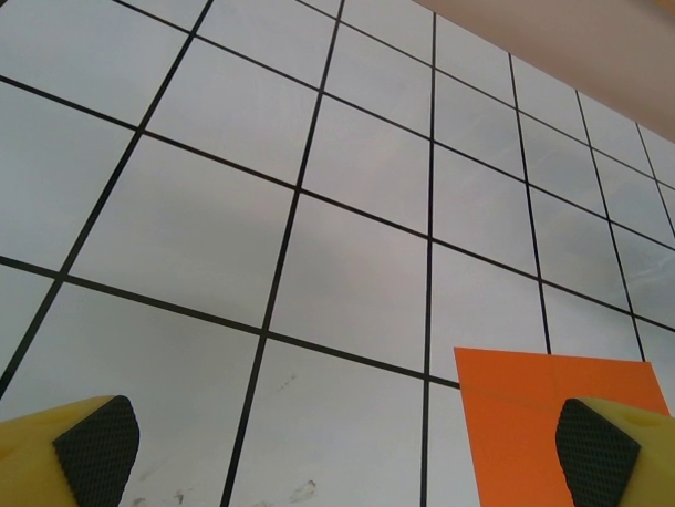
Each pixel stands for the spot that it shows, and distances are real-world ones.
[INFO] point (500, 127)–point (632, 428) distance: 386 millimeters
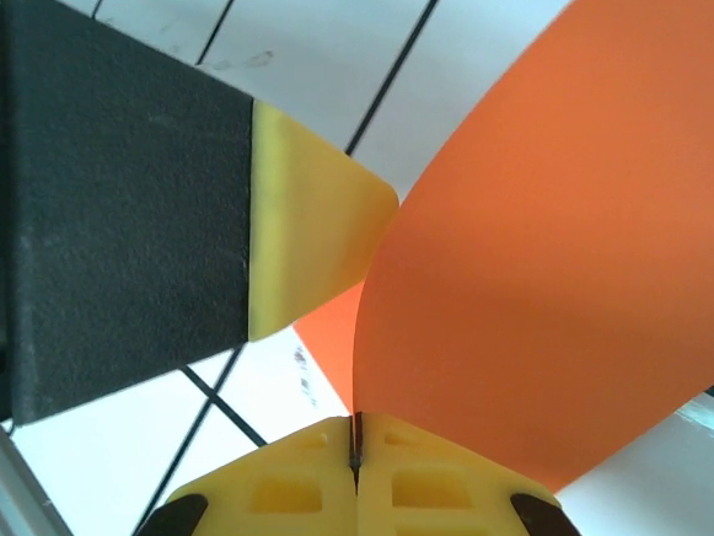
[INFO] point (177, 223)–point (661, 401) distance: 129 millimeters
